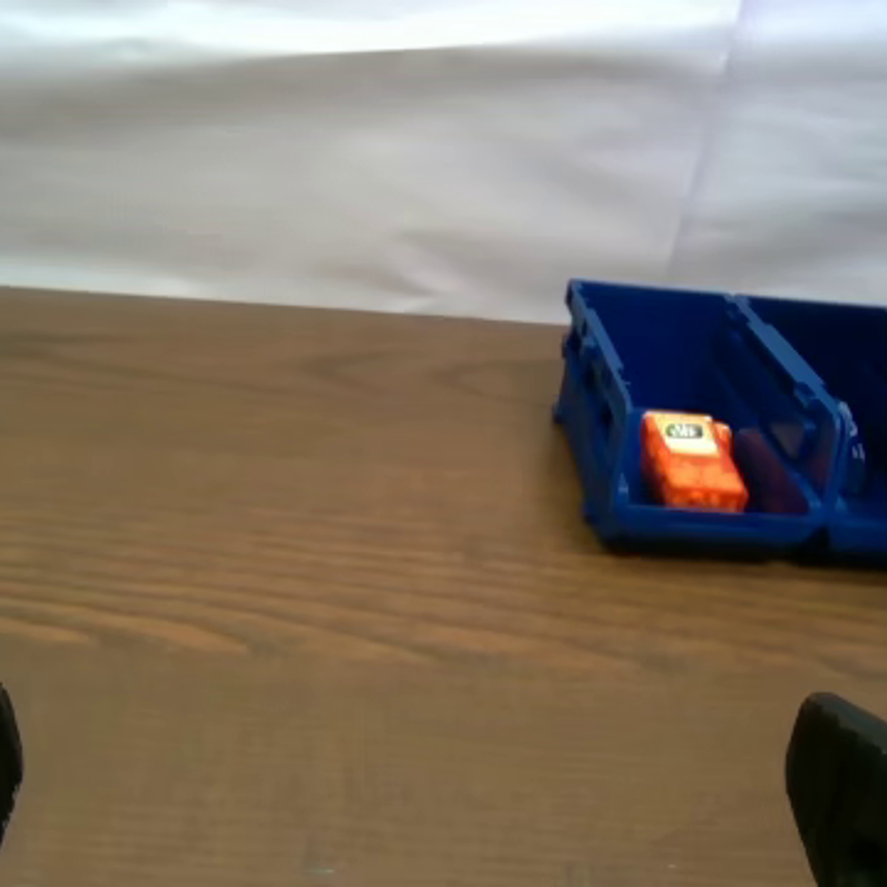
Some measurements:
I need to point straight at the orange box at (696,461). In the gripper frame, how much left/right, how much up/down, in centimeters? Right: 12.9 centimeters and down: 10.2 centimeters.
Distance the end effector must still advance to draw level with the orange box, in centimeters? Approximately 27.4 centimeters.
